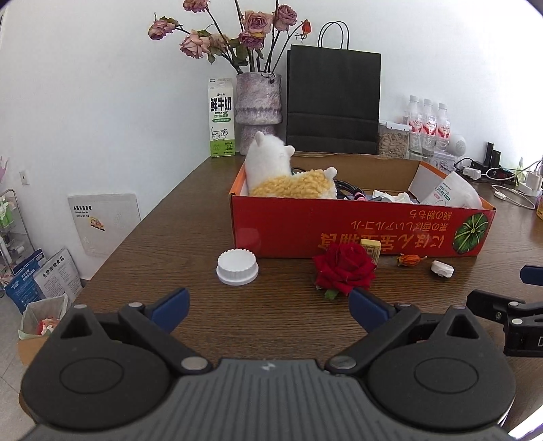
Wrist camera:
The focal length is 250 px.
### Which is at a greater distance from the camera, the milk carton seen at (221, 117) or the red box seen at (339, 227)? Reply in plain English.
Between the milk carton seen at (221, 117) and the red box seen at (339, 227), the more distant from the lens is the milk carton.

### The black paper bag seen at (333, 101) is how far from the camera? No need to be exact. Reply in plain English.
From where the picture was taken, the black paper bag seen at (333, 101) is about 61 centimetres away.

### What's the depth of the white ribbed cap seen at (237, 266) in this frame? No need to be exact. Reply in plain English.
The white ribbed cap seen at (237, 266) has a depth from the camera of 23 centimetres.

